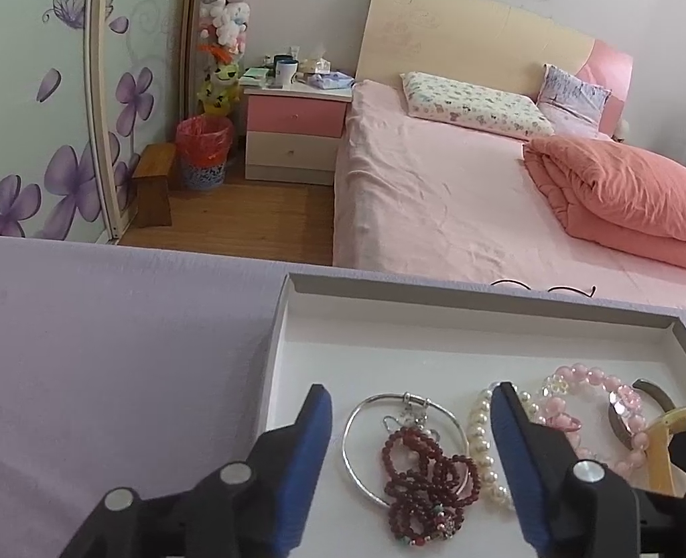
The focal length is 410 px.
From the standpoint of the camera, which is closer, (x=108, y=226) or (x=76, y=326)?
(x=76, y=326)

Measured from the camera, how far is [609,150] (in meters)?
1.049

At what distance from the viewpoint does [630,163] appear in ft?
3.181

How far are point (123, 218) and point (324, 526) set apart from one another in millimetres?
1628

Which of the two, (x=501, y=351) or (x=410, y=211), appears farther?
(x=410, y=211)

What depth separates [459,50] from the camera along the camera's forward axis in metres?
1.715

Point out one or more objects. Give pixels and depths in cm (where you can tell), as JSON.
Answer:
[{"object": "shallow white tray", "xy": [480, 312], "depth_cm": 26.6}, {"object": "thin silver bangle", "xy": [360, 447]}, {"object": "lavender counter", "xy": [79, 367], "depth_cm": 21.5}, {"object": "dark red bead strand", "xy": [423, 479]}]

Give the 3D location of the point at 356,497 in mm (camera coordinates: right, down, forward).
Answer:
(3, 105, 179)

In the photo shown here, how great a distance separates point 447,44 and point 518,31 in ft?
1.222

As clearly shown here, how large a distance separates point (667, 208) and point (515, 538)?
3.818ft

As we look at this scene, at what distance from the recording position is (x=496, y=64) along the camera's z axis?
1.743 metres

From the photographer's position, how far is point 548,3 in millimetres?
1557

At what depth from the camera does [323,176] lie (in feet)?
6.134

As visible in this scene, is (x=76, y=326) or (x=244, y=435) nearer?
(x=244, y=435)

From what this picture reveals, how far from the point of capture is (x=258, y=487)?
0.244ft

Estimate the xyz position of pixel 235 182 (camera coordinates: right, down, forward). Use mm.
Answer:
(-513, -450, 1858)

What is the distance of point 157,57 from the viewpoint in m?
1.478

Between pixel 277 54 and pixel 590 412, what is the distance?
80.13 inches
